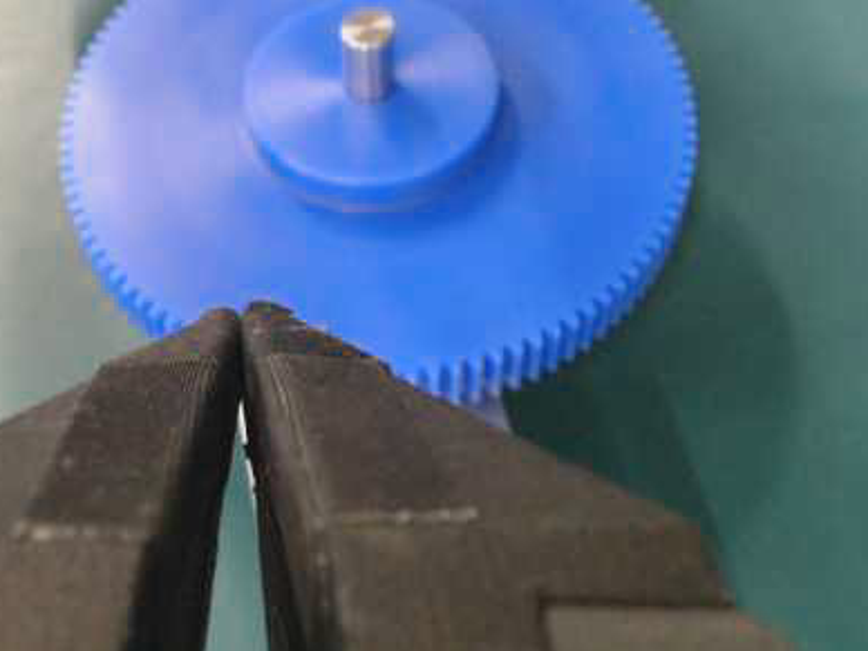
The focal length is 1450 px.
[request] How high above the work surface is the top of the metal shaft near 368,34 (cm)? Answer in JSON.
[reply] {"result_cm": 8.2}
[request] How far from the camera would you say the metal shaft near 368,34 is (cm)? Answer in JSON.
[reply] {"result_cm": 32.5}
